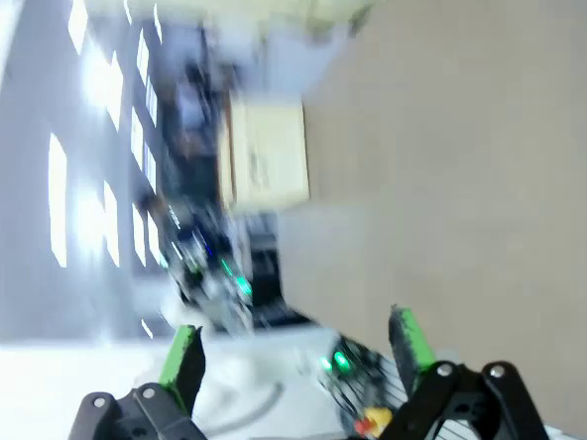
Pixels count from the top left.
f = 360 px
Input: distance from camera to the point at x=141, y=164, in feet? Digits only.
Output: 16.4
Input: So how far away from us is the point at x=58, y=248 in this picture, in feet? Digits only.
Output: 9.2
Input: Could you estimate how far the point at x=69, y=142 is from the camera, in feet? Digits only.
Output: 10.0
Input: Give me the direct distance from the point at x=175, y=114 to the point at x=69, y=142. Answer in feet. Digits only.
Output: 7.7
